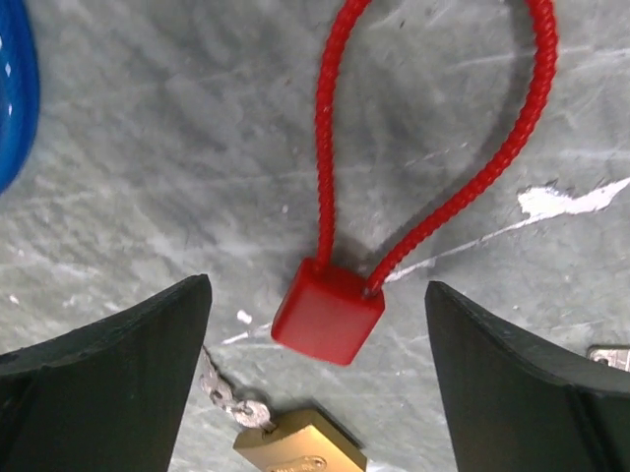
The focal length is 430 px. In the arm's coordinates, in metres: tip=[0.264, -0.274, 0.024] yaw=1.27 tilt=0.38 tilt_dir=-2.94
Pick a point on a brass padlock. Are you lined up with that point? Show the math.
Brass padlock: at (306, 446)
Where the gripper would land: (318, 288)
Error right in the image ~ -0.008 m
Error up in the image ~ -0.103 m
Image right, in the arm's axes = (cos(yaw), sin(yaw)) = (cos(1.27), sin(1.27)) = (0.296, 0.955)
Image up, in the arm's axes = (-sin(yaw), cos(yaw)) = (-0.955, 0.296)
Move = error right * image right + error up * image up = -0.008 * (0.296, 0.955) + (-0.103) * (-0.955, 0.296) = (0.096, -0.038) m
New position = tip + move = (0.264, -0.274) + (0.096, -0.038) = (0.360, -0.312) m
Length of the move = sqrt(0.096**2 + (-0.038)**2) = 0.103 m
Lined up (within 0.02 m)? 0.103 >= 0.02, so no
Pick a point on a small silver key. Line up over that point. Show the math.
Small silver key: at (619, 356)
Where the gripper would land: (318, 288)
Error right in the image ~ 0.114 m
Error up in the image ~ -0.029 m
Image right, in the arm's axes = (cos(yaw), sin(yaw)) = (cos(1.27), sin(1.27)) = (0.296, 0.955)
Image up, in the arm's axes = (-sin(yaw), cos(yaw)) = (-0.955, 0.296)
Move = error right * image right + error up * image up = 0.114 * (0.296, 0.955) + (-0.029) * (-0.955, 0.296) = (0.061, 0.100) m
New position = tip + move = (0.264, -0.274) + (0.061, 0.100) = (0.325, -0.174) m
Length of the move = sqrt(0.061**2 + 0.100**2) = 0.117 m
Already lined up (within 0.02 m)? 0.117 >= 0.02, so no
